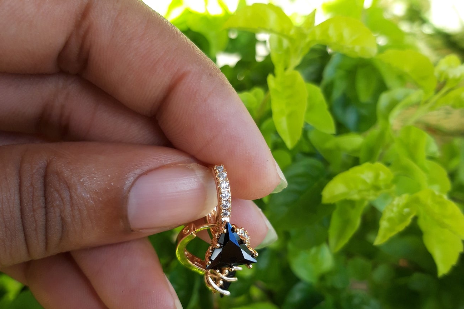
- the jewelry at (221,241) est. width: 12 mm.
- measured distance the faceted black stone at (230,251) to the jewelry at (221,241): 2 mm.
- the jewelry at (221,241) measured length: 22 mm.
